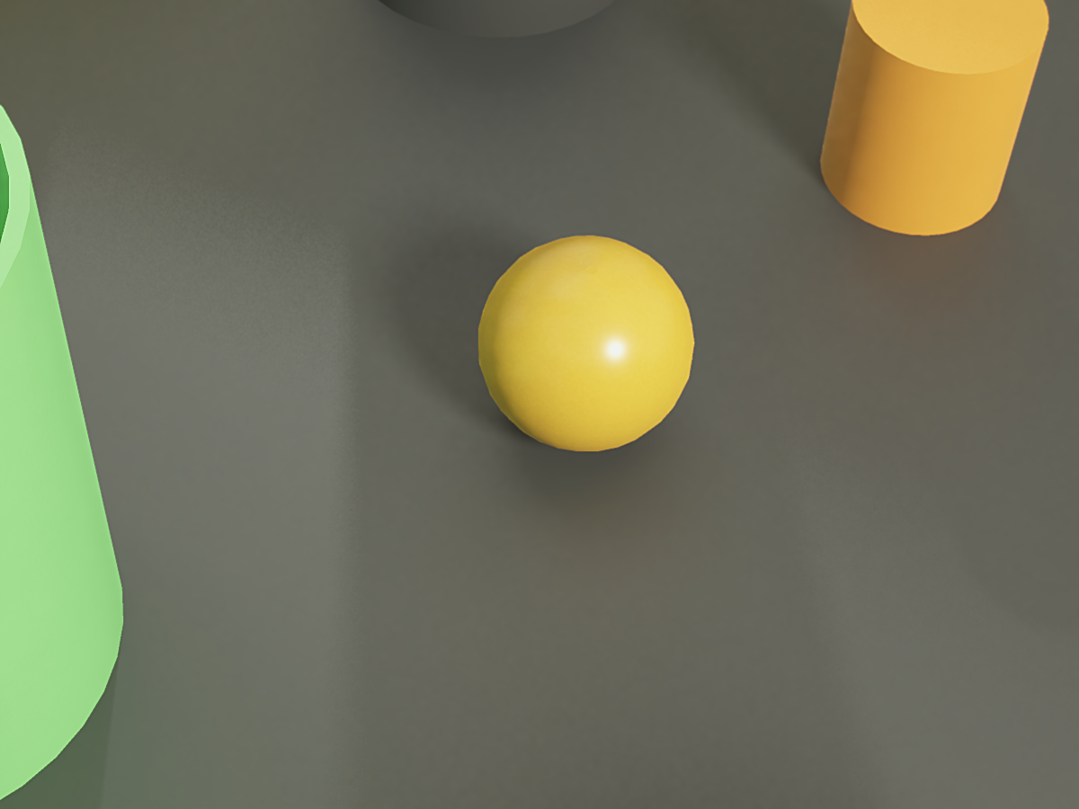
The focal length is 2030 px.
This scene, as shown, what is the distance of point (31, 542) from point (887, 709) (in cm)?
15.9

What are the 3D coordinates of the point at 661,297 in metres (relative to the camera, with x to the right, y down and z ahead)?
(0.023, -0.020, 0.389)

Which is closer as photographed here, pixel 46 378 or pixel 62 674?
pixel 46 378

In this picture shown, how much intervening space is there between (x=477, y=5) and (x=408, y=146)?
43mm

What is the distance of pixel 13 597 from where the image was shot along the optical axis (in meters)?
0.33

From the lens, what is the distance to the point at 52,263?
440 millimetres

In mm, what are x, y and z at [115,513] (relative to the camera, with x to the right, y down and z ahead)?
(-83, 22, 399)

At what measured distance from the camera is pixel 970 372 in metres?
0.43

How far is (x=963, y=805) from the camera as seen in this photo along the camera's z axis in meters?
0.36

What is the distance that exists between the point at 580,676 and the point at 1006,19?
0.17 meters

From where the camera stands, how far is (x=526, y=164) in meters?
0.47

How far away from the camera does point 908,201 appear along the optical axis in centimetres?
44.8

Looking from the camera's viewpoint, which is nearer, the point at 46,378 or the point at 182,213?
the point at 46,378

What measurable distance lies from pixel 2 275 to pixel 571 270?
0.420ft

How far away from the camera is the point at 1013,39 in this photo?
1.396 feet

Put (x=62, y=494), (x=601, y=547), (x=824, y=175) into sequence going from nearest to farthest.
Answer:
1. (x=62, y=494)
2. (x=601, y=547)
3. (x=824, y=175)

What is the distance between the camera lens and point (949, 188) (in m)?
0.44
